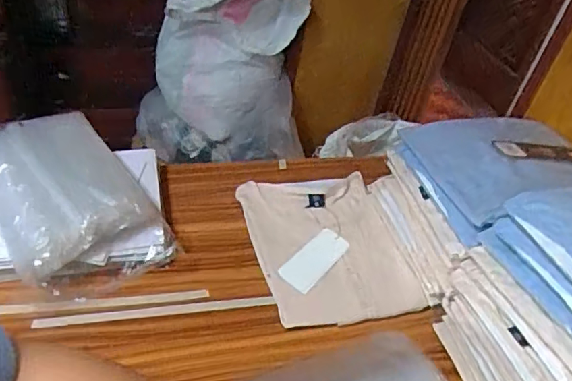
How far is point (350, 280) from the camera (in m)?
0.765
